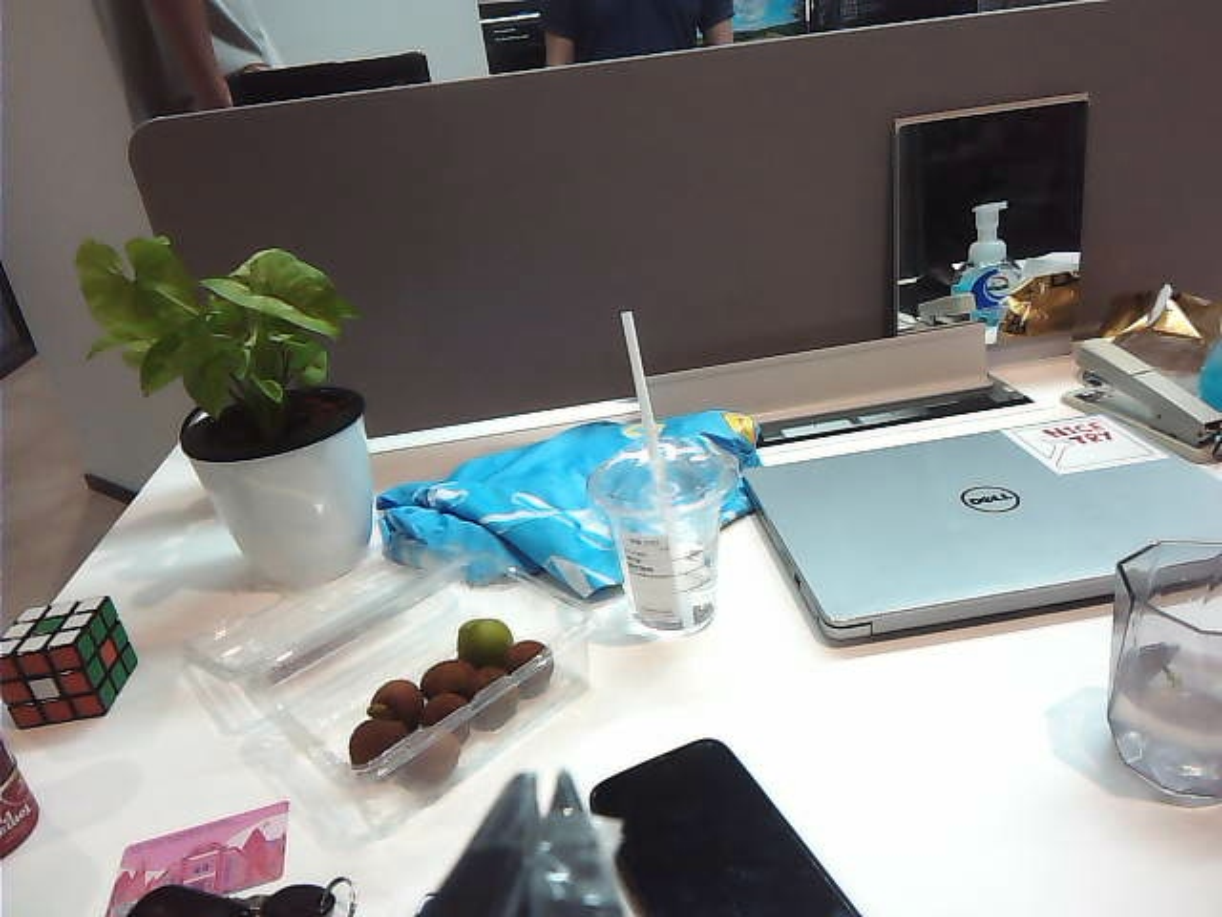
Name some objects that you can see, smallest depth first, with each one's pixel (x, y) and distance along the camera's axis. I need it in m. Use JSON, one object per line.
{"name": "clear plastic cup", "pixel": [1165, 688], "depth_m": 0.402}
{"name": "black smartphone", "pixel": [701, 837], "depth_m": 0.419}
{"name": "pink card", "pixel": [235, 853], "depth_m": 0.458}
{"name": "brown round fruit", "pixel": [436, 761], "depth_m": 0.460}
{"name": "brown round fruit", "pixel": [371, 738], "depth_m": 0.482}
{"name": "brown round fruit", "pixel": [499, 711], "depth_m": 0.484}
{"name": "brown round fruit", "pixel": [442, 705], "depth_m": 0.504}
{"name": "brown round fruit", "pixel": [394, 700], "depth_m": 0.509}
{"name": "brown round fruit", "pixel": [447, 677], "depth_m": 0.526}
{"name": "clear plastic cup", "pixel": [665, 535], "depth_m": 0.530}
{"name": "brown round fruit", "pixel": [524, 652], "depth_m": 0.542}
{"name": "rubik's cube", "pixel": [62, 661], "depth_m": 0.554}
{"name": "clear plastic container", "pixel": [306, 669], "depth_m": 0.592}
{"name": "potted plant", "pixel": [279, 453], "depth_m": 0.621}
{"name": "silver laptop", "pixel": [1033, 516], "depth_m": 0.623}
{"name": "blue plastic bag", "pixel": [529, 509], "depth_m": 0.684}
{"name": "stapler", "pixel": [1117, 383], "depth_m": 0.782}

